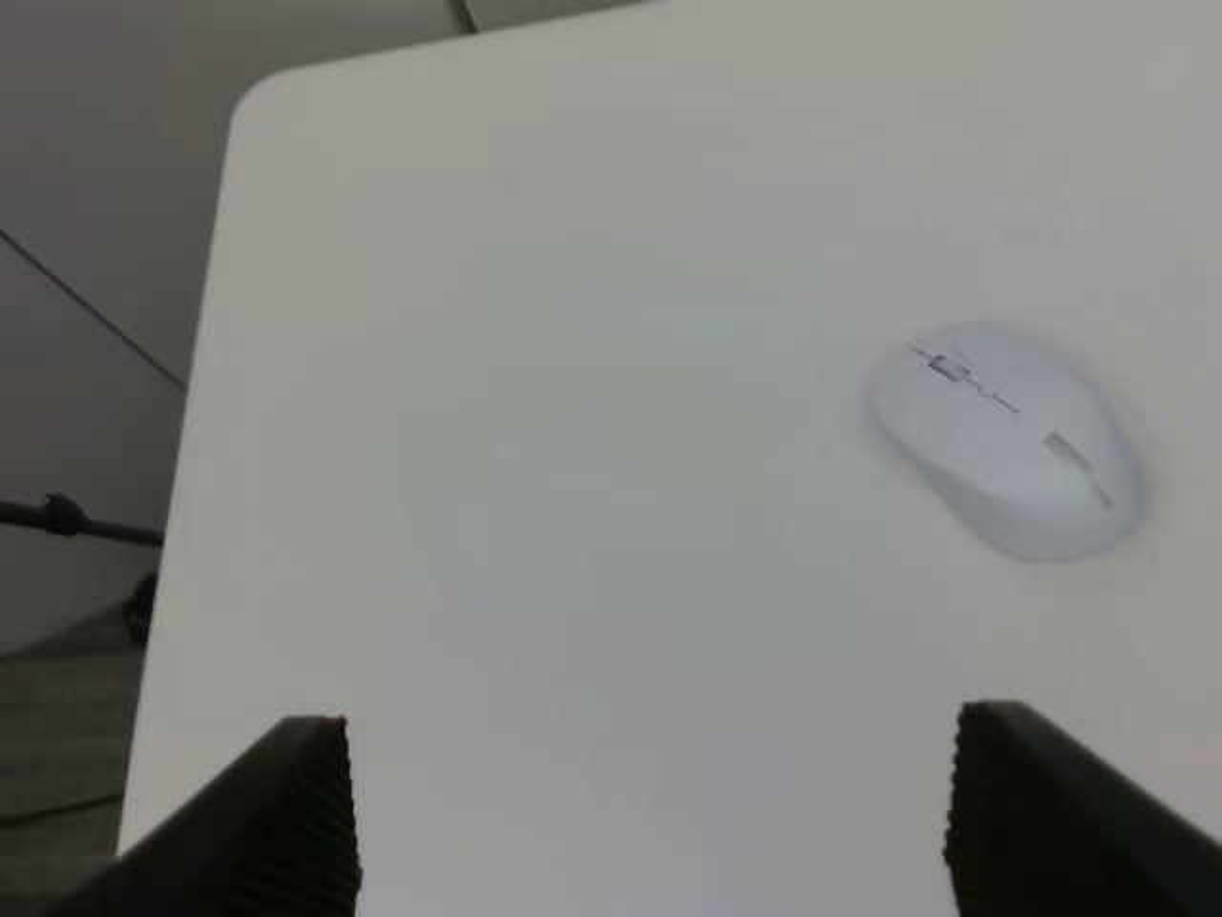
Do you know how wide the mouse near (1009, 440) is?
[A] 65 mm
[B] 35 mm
A
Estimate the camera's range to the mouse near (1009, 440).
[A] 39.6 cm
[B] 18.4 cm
A
